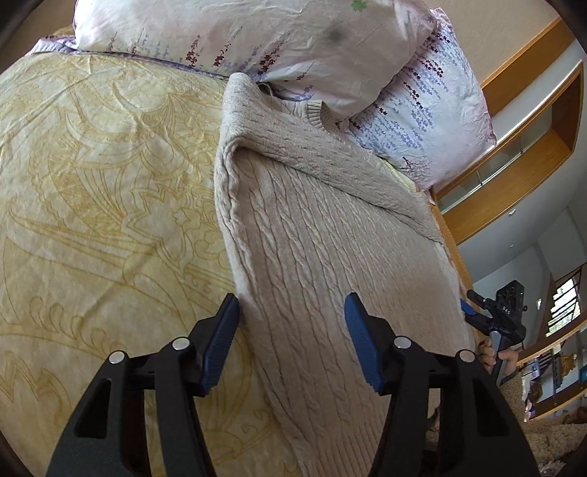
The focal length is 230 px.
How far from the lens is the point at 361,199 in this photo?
11.75 inches

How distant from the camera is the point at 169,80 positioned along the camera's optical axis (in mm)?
194

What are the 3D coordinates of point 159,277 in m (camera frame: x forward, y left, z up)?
(0.103, 0.069, -0.019)

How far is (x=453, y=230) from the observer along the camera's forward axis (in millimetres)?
1566

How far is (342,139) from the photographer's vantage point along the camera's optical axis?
0.405 m

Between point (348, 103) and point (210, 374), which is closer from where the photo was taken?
point (210, 374)

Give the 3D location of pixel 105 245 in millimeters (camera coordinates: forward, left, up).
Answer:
(91, 97, -3)

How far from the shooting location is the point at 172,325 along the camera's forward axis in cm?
9.6

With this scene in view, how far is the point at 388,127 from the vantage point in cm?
43.7

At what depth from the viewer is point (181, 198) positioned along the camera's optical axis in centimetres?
13.8

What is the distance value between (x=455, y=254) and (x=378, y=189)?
512 mm

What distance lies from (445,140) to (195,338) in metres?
0.623

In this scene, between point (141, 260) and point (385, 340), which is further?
point (141, 260)

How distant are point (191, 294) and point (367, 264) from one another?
0.166m

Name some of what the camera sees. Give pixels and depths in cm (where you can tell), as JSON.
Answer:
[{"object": "beige cable-knit sweater", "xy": [325, 237]}, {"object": "yellow patterned sheet", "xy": [98, 206], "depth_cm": 9.6}]

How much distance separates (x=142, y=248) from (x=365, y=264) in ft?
0.622

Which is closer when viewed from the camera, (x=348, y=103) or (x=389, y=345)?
(x=389, y=345)

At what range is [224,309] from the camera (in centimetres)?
9.8
